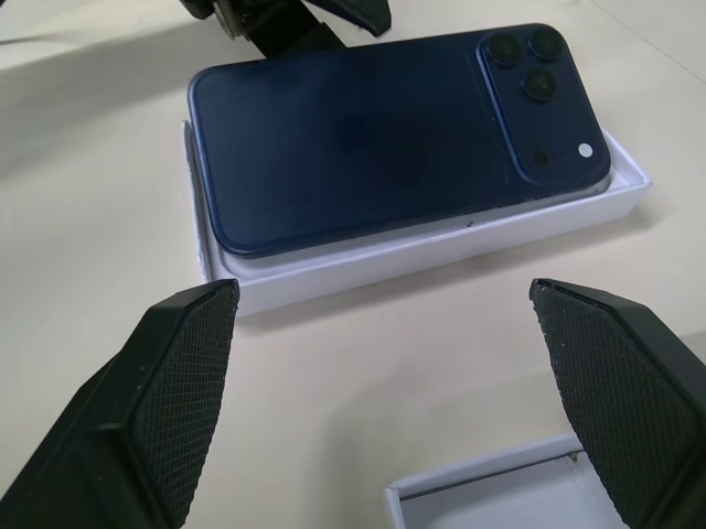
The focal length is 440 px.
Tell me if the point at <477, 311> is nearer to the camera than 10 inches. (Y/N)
Y

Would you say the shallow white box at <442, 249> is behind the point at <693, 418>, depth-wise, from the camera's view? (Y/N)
Y

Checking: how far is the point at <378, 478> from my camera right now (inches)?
Roughly 4.9 inches.

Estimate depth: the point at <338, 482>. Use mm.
About 124 millimeters.

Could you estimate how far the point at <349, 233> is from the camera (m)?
Approximately 0.160 meters.

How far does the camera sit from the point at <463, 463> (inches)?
About 4.7 inches from the camera.

